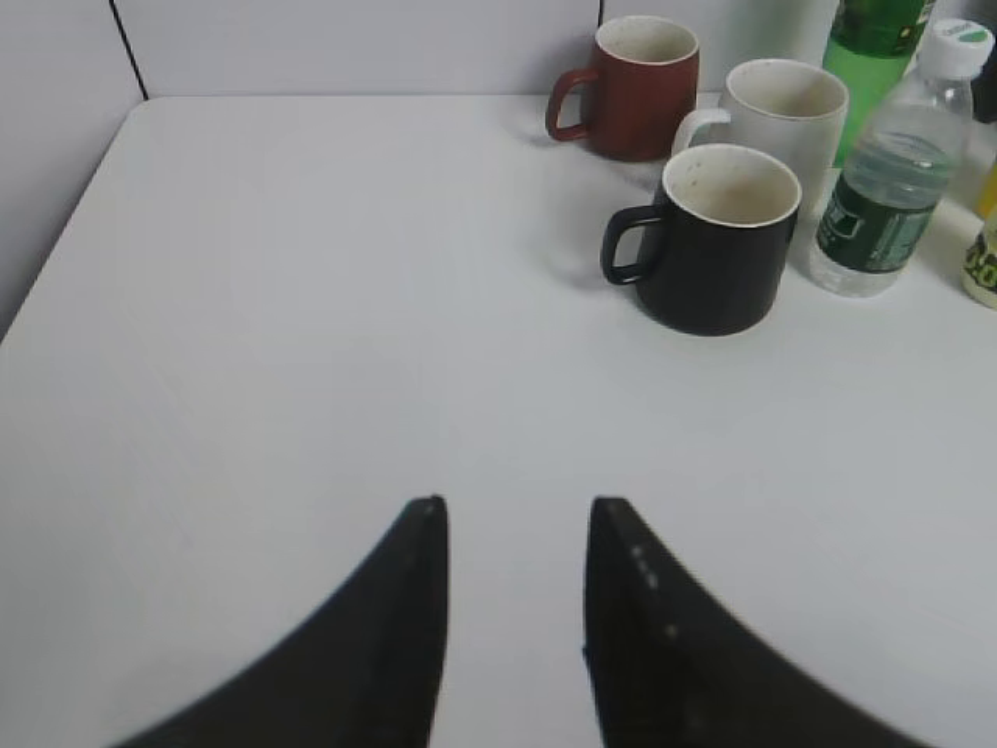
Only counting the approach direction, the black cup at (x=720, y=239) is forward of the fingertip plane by 12.7 inches.
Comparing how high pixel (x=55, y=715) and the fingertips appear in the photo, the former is lower.
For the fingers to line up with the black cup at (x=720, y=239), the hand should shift 4.7 inches to the right.
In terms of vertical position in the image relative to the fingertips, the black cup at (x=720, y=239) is further up.
